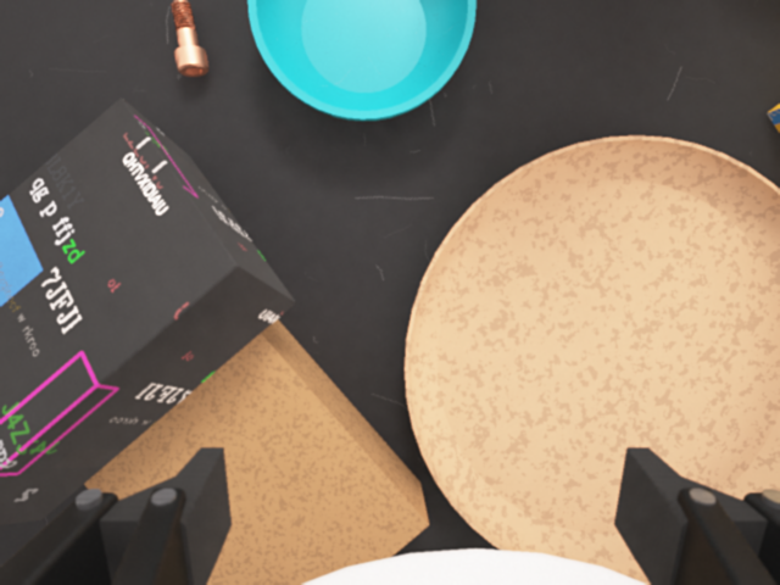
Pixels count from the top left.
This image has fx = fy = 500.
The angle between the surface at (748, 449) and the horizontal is 0 deg.
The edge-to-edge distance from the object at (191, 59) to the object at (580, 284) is 12.3 centimetres.
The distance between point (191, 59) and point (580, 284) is 19.0 centimetres.
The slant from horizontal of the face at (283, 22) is 44 deg.
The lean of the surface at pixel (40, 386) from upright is 63 deg.
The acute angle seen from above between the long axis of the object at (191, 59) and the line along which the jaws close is 80 deg.
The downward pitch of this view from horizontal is 86 deg.
